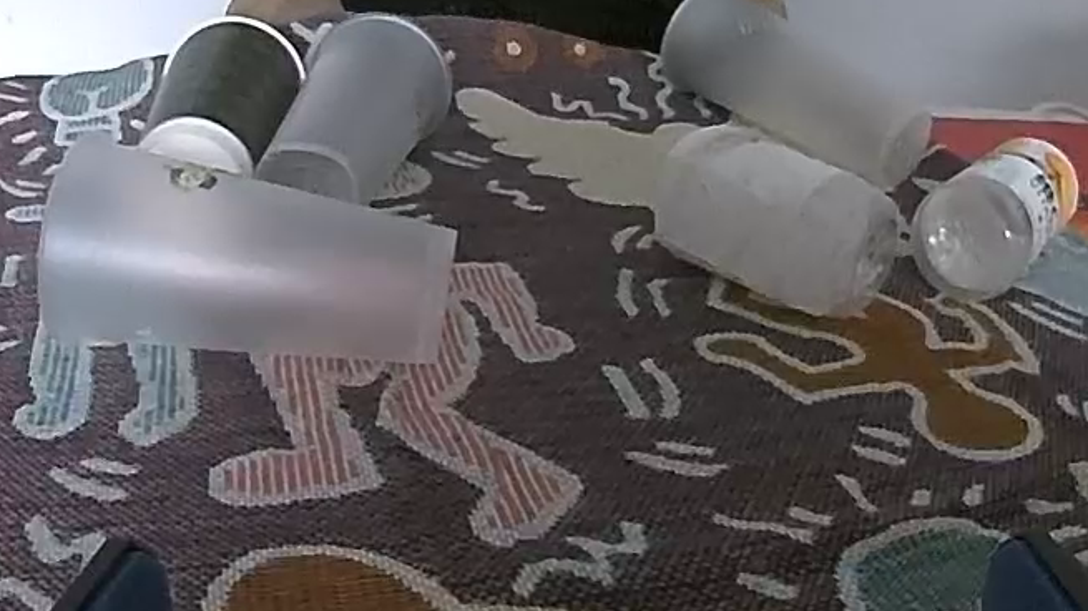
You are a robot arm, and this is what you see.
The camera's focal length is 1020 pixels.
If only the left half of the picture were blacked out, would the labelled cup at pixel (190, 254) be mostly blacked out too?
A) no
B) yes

B

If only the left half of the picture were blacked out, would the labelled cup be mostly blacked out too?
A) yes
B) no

A

